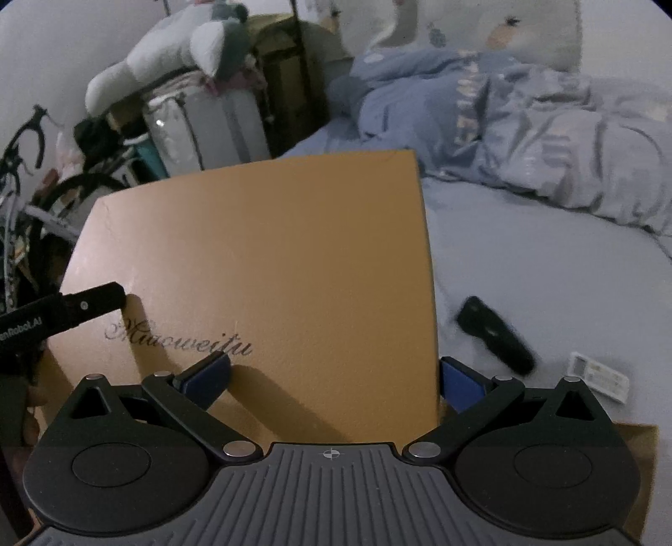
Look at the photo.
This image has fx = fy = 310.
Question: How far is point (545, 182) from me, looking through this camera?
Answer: Approximately 530 mm.

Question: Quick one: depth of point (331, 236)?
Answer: I'd say 144 mm.

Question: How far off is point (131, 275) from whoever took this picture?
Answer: Around 151 mm.

